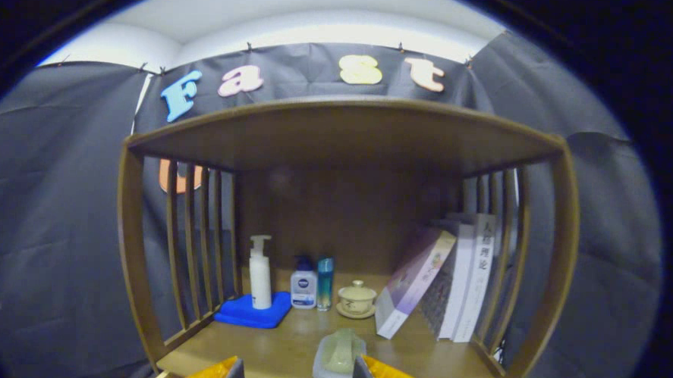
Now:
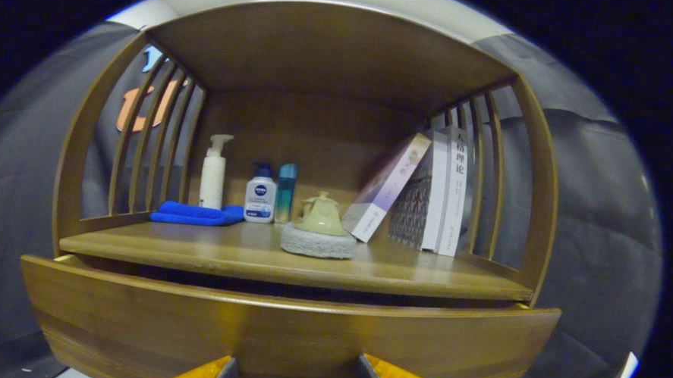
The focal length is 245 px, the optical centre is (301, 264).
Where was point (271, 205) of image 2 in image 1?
[313, 295]
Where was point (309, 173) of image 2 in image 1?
[345, 260]
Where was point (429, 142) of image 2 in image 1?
[454, 240]
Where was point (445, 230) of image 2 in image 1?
[462, 323]
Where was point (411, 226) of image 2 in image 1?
[434, 314]
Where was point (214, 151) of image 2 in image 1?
[256, 252]
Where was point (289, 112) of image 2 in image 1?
[319, 196]
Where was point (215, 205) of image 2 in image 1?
[266, 302]
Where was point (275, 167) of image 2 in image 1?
[313, 259]
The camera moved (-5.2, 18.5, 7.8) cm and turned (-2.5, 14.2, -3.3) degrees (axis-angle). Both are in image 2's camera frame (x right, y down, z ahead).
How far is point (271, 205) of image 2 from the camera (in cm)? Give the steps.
In image 1: (313, 295)
Lens distortion: too large to triangulate
Estimated depth ≈ 46.9 cm
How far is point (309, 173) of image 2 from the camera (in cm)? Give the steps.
In image 1: (345, 260)
Lens distortion: too large to triangulate
Estimated depth ≈ 48.4 cm
